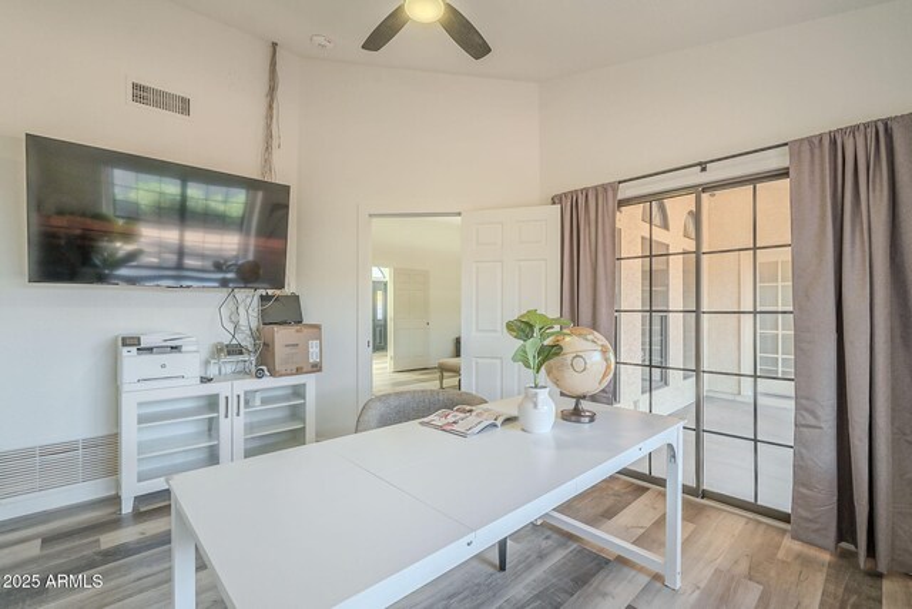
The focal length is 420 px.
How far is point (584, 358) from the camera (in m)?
1.69
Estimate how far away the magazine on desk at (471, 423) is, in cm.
170.2
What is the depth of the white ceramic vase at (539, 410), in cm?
163.1
